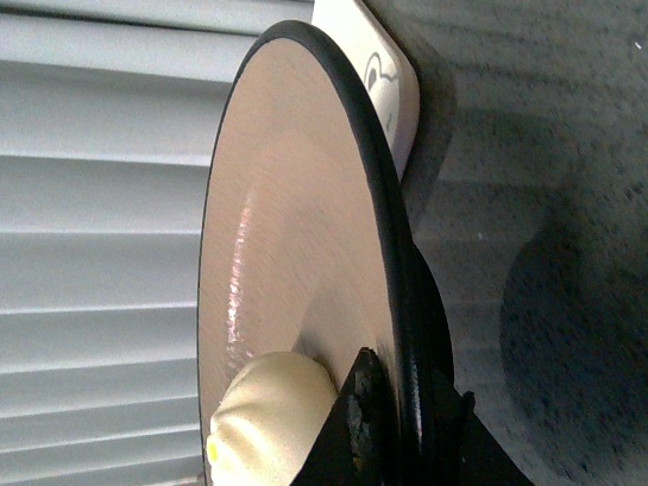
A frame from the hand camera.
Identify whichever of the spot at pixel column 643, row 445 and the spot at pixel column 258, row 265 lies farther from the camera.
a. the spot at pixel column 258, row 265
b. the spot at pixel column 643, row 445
a. the spot at pixel column 258, row 265
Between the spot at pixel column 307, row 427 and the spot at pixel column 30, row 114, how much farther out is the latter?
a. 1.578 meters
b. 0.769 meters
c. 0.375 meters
c. 0.375 meters
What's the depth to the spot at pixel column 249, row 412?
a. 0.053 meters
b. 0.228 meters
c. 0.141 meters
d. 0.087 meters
c. 0.141 meters
